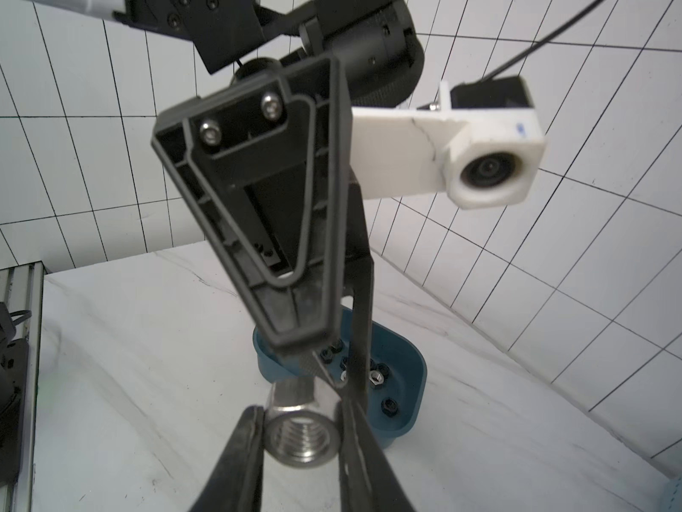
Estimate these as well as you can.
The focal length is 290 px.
Prompt: I'm trying to figure out if the silver nut or the storage box is closer to the camera. Which?
Response: the silver nut

